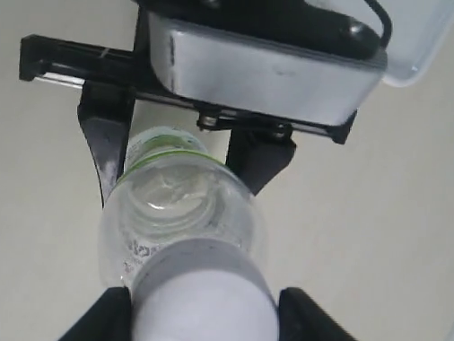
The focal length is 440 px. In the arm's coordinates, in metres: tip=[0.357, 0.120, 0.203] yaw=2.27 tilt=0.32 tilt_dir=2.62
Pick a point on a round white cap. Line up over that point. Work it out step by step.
Round white cap: pixel (205, 329)
Spot straight below the gripper: (107, 169)
Error right in the picture ≈ -0.006 m (measured parallel to the ground, though from here the point appears right of the landing spot)
Error up in the picture ≈ 0.009 m (measured parallel to the ground, though from here the point appears below the landing spot)
Picture right, in the arm's axes = (cos(yaw), sin(yaw)) = (cos(2.27), sin(2.27)) = (-0.644, 0.765)
Picture up, in the arm's axes = (-sin(yaw), cos(yaw)) = (-0.765, -0.644)
Move = error right × picture right + error up × picture up = -0.006 × (-0.644, 0.765) + 0.009 × (-0.765, -0.644) = (-0.003, -0.010) m
New position = tip + move = (0.357, 0.120) + (-0.003, -0.010) = (0.354, 0.110) m
Length of the move = √((-0.003)² + (-0.010)²) = 0.010 m
Lined up before the move (within 0.02 m)? 0.010 < 0.02, so yes
